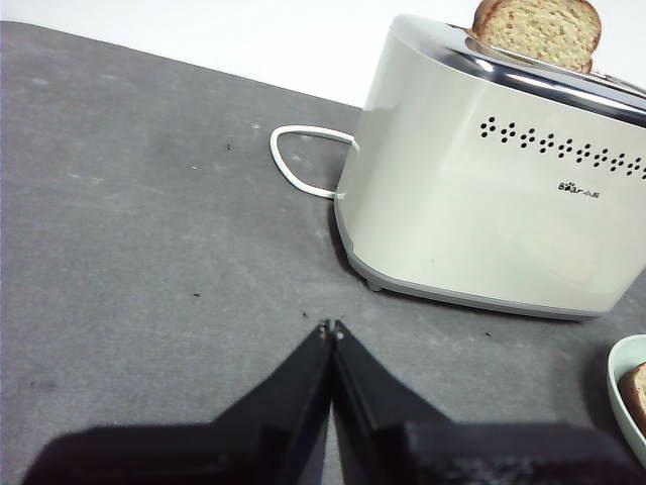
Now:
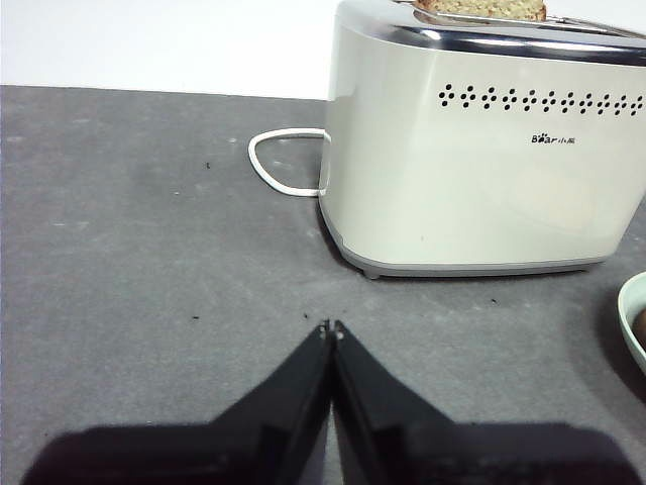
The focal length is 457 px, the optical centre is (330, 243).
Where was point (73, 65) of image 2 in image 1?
[110, 20]
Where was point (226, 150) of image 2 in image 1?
[248, 135]
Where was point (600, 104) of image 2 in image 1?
[630, 165]
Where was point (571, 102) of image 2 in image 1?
[604, 158]
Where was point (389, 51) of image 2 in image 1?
[440, 72]
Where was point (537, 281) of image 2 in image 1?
[532, 323]
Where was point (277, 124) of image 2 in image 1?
[301, 120]
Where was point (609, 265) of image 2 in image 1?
[602, 321]
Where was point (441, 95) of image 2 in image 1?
[483, 126]
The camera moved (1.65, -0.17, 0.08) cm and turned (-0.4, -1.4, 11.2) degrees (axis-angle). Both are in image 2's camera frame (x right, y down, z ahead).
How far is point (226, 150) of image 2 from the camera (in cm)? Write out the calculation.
In image 1: (248, 135)
Lens distortion: small
With the camera's turn undone = (248, 135) rotated by (0.4, 1.4, -11.2) degrees = (240, 149)
Parallax in x = 240 - 226 = 14 px
Pixels from centre = 240 - 330 = -90 px
Depth = (focal length · move right - pixels from centre · move ahead) / parallax = (457 · 1.65 - (-90) · 0.08) / 14 = (754.05 - (-7.2)) / 14 = 761.25 / 14 = 54.4 cm
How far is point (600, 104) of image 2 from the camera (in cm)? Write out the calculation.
In image 1: (630, 165)
Lens distortion: small
With the camera's turn undone = (630, 165) rotated by (0.4, 1.4, -11.2) degrees = (625, 102)
Parallax in x = 625 - 600 = 25 px
Pixels from centre = 625 - 330 = 295 px
Depth = (focal length · move right - pixels from centre · move ahead) / parallax = (457 · 1.65 - 295 · 0.08) / 25 = (754.05 - 23.6) / 25 = 730.45 / 25 = 29.2 cm
